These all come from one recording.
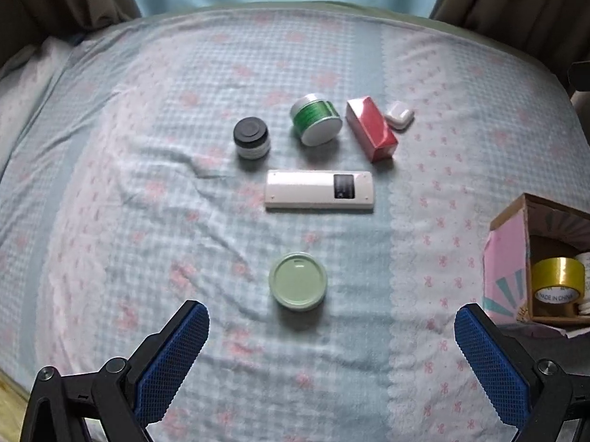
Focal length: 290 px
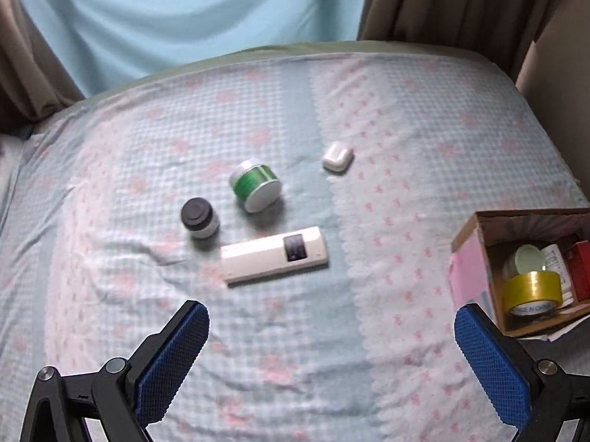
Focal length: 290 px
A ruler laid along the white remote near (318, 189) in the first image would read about 15.6cm.
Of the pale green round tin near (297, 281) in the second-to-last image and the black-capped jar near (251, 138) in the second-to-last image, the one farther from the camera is the black-capped jar.
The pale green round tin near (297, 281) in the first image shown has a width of 6.9cm.
